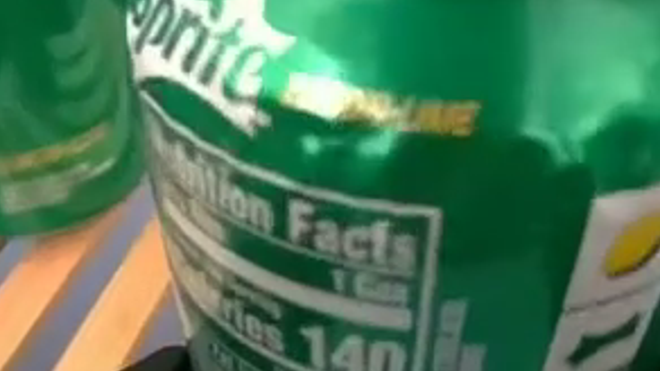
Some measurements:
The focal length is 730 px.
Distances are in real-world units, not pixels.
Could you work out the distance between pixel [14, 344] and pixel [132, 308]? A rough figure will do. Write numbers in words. thirty-one millimetres
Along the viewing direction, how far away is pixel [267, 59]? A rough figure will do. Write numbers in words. sixty millimetres
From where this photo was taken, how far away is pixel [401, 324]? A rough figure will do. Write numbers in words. sixty-seven millimetres
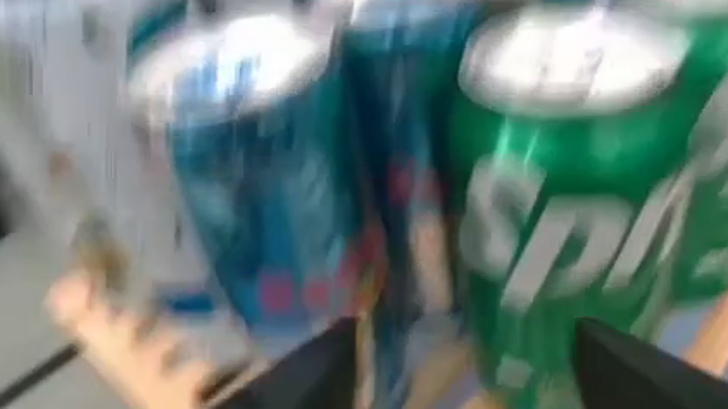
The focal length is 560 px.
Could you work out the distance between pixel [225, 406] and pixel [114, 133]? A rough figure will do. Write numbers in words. one hundred twenty-eight millimetres
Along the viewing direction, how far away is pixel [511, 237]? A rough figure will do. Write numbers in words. one hundred forty-three millimetres
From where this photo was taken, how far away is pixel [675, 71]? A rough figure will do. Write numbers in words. one hundred thirty millimetres
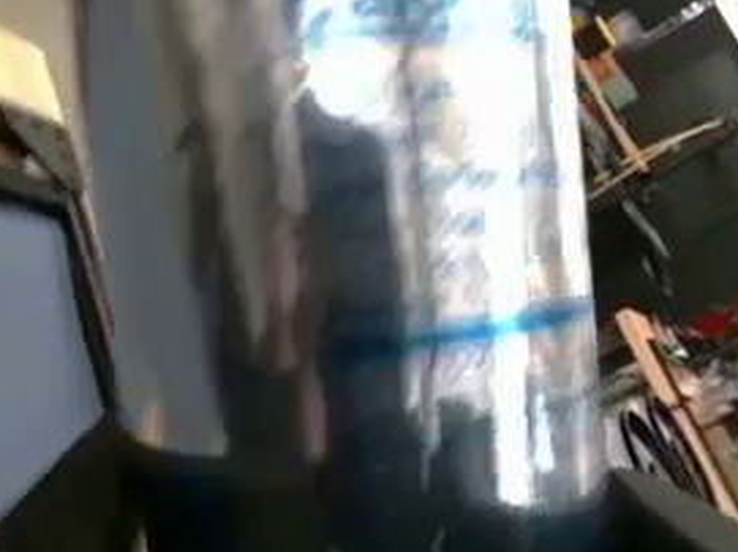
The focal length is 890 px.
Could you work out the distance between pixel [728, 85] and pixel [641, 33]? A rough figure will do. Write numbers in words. five hundred forty-two millimetres
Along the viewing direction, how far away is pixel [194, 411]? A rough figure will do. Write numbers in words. seventy-five millimetres
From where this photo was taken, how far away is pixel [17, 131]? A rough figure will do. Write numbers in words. five hundred ninety-eight millimetres
